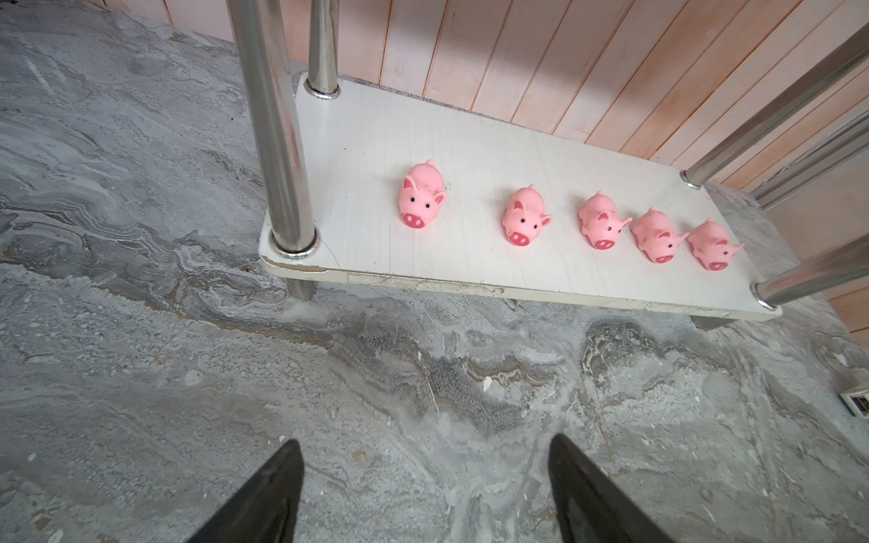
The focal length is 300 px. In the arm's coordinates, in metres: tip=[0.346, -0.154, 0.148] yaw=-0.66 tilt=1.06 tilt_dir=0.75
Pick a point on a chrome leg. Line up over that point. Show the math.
Chrome leg: at (258, 29)
Spot straight below the gripper: (371, 468)
Error right in the image ≈ -0.066 m
Error up in the image ≈ 0.100 m
Image right, in the arm's axes = (cos(yaw), sin(yaw)) = (cos(-0.66), sin(-0.66)) = (0.790, -0.613)
Image up, in the arm's axes = (-sin(yaw), cos(yaw)) = (0.613, 0.790)
Move = error right × image right + error up × image up = -0.066 × (0.790, -0.613) + 0.100 × (0.613, 0.790) = (0.009, 0.119) m
New position = tip + move = (0.346, -0.154) + (0.009, 0.119) = (0.355, -0.035) m
Length of the move = √(0.009² + 0.119²) = 0.119 m
Lined up before moving (within 0.02 m)? 0.119 ≥ 0.02, so no
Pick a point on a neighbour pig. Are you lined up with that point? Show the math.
Neighbour pig: at (659, 240)
Spot straight below the gripper: (371, 468)
Error right in the image ≈ 0.234 m
Error up in the image ≈ 0.165 m
Image right, in the arm's axes = (cos(yaw), sin(yaw)) = (cos(-0.66), sin(-0.66)) = (0.790, -0.613)
Image up, in the arm's axes = (-sin(yaw), cos(yaw)) = (0.613, 0.790)
Move = error right × image right + error up × image up = 0.234 × (0.790, -0.613) + 0.165 × (0.613, 0.790) = (0.286, -0.013) m
New position = tip + move = (0.346, -0.154) + (0.286, -0.013) = (0.632, -0.167) m
Length of the move = √(0.286² + (-0.013)²) = 0.286 m
Lined up (within 0.02 m)? 0.286 ≥ 0.02, so no
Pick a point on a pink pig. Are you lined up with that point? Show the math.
Pink pig: at (421, 197)
Spot straight below the gripper: (371, 468)
Error right in the image ≈ 0.010 m
Error up in the image ≈ 0.149 m
Image right, in the arm's axes = (cos(yaw), sin(yaw)) = (cos(-0.66), sin(-0.66)) = (0.790, -0.613)
Image up, in the arm's axes = (-sin(yaw), cos(yaw)) = (0.613, 0.790)
Move = error right × image right + error up × image up = 0.010 × (0.790, -0.613) + 0.149 × (0.613, 0.790) = (0.099, 0.112) m
New position = tip + move = (0.346, -0.154) + (0.099, 0.112) = (0.445, -0.042) m
Length of the move = √(0.099² + 0.112²) = 0.149 m
Lined up (within 0.02 m)? 0.149 ≥ 0.02, so no
